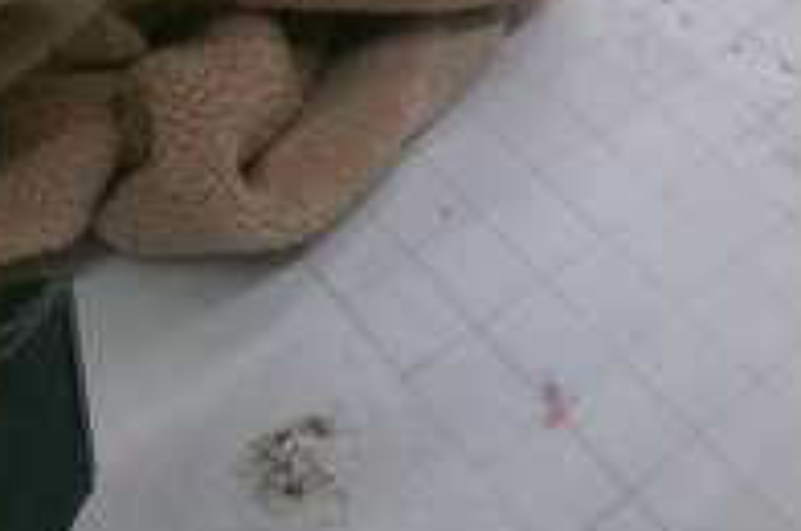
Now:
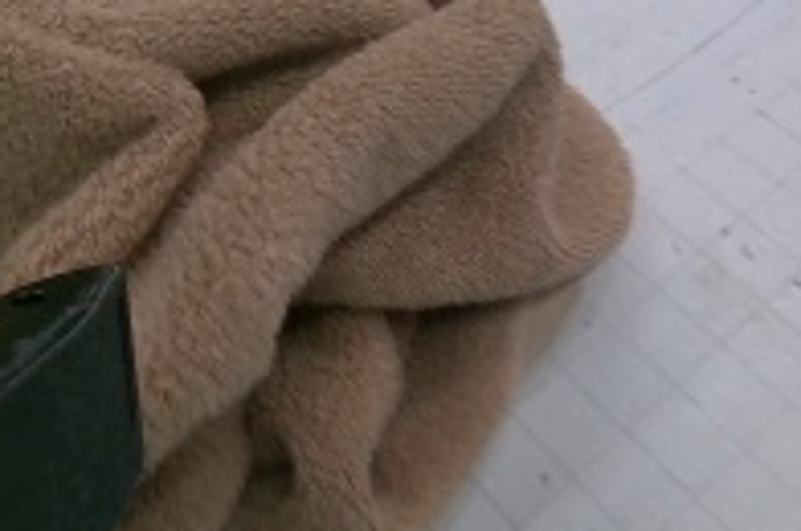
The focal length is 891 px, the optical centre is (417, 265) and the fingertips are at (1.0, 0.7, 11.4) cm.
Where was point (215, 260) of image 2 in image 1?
out of view
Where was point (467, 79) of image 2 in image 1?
out of view
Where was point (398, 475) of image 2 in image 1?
[279, 175]
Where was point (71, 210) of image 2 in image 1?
out of view
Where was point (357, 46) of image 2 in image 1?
out of view
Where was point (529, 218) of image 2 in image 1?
out of view
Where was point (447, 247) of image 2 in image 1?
out of view
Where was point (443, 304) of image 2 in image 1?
[337, 5]
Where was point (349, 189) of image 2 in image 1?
out of view
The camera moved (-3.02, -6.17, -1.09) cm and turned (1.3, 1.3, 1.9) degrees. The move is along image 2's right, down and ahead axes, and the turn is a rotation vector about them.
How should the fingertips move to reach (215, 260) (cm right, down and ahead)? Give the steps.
Same point in image 1: out of view, so can't triangulate
Depth by eye ≈ 15.9 cm
Right of the camera = (x − centre x) × depth ÷ focal length = (215 − 417) × 15.9 ÷ 891 = -3.6 cm
Down from the camera = (y − centre y) × depth ÷ focal length = (260 − 265) × 15.9 ÷ 891 = -0.1 cm
Offset = (right, down, depth) − fingertips = (-3.6, -0.1, 15.9) − (1.0, 0.7, 11.4) = (-4.6, -0.8, 4.5) cm
Between the fingers? no
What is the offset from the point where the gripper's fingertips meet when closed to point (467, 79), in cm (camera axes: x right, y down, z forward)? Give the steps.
Same point in image 1: out of view, so can't triangulate
Depth by eye ≈ 18.6 cm
Right of the camera = (x − centre x) × depth ÷ focal length = (467 − 417) × 18.6 ÷ 891 = 1.0 cm
Down from the camera = (y − centre y) × depth ÷ focal length = (79 − 265) × 18.6 ÷ 891 = -3.9 cm
Offset = (right, down, depth) − fingertips = (1.0, -3.9, 18.6) − (1.0, 0.7, 11.4) = (0.0, -4.6, 7.2) cm
Between the fingers? no
